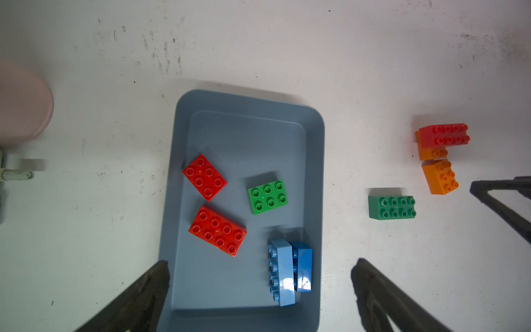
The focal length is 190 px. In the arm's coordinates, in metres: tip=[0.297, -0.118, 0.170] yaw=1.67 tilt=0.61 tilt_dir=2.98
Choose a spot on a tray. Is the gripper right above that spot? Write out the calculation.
Tray: at (244, 138)
Going straight down, the gripper lands at: (241, 218)
Gap right in the picture ≈ 0.003 m
Gap up in the picture ≈ 0.103 m
Picture right, in the arm's axes = (cos(yaw), sin(yaw)) = (cos(1.67), sin(1.67)) = (-0.099, 0.995)
Picture up, in the arm's axes = (-sin(yaw), cos(yaw)) = (-0.995, -0.099)
Move = gap right × picture right + gap up × picture up = 0.003 × (-0.099, 0.995) + 0.103 × (-0.995, -0.099) = (-0.103, -0.007) m
Target = tip + move = (0.297, -0.118) + (-0.103, -0.007) = (0.194, -0.125) m
Distance to move = √((-0.103)² + (-0.007)²) = 0.103 m
Lined up (within 0.02 m)? 0.103 ≥ 0.02, so no
